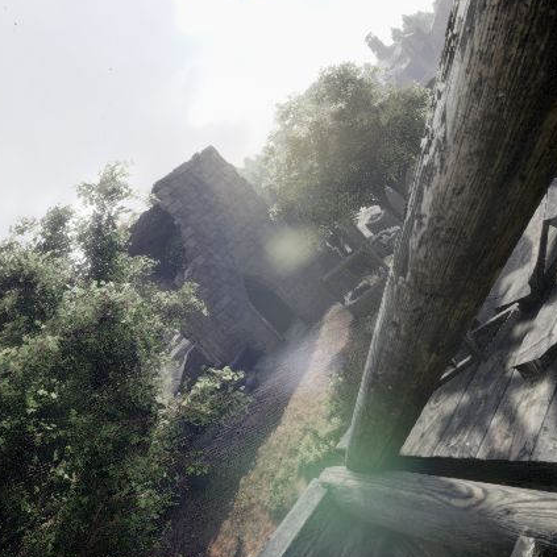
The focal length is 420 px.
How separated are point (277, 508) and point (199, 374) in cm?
2551

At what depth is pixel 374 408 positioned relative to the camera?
252 centimetres

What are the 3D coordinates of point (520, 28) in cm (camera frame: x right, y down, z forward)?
(52, -54, 91)

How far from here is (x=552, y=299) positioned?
136 inches

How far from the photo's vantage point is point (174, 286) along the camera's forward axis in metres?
20.5

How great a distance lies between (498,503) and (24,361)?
4503mm

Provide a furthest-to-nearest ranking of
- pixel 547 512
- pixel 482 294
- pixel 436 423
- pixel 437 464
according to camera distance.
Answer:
pixel 436 423 > pixel 437 464 > pixel 547 512 > pixel 482 294

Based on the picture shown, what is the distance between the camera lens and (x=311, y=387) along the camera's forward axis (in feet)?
38.0

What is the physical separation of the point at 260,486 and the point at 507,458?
7720mm

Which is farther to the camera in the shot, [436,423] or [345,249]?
[345,249]

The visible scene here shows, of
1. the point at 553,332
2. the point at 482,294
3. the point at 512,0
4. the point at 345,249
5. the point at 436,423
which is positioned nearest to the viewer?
the point at 512,0

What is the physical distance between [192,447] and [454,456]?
12308mm

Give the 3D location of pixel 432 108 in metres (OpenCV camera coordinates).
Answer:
(0.46, -0.50, 1.25)

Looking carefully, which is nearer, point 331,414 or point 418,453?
point 418,453

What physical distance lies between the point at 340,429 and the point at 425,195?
8463 millimetres

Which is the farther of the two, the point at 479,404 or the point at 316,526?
the point at 316,526

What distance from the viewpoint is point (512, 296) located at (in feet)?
12.9

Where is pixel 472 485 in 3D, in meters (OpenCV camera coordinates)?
(1.20, 1.28, 2.48)

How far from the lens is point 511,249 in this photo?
55.3 inches

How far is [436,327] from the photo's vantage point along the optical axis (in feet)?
5.60

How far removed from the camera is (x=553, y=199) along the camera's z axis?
4.56m

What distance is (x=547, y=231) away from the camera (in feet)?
14.2

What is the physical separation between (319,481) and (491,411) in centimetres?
168
